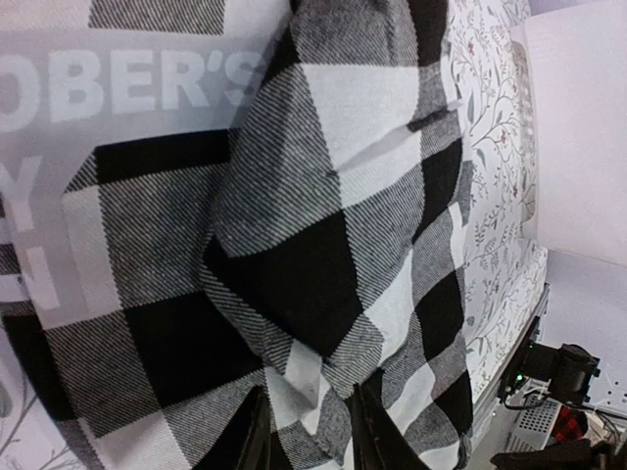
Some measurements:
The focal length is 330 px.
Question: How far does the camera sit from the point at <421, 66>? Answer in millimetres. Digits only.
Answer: 94

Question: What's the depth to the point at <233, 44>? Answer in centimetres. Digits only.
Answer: 8.1

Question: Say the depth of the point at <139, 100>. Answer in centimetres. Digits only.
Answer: 6.9

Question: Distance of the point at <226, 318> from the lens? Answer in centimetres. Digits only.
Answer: 9.0

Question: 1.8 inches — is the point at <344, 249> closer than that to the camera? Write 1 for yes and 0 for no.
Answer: 0

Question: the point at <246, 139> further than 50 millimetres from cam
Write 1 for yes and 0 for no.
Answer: 1

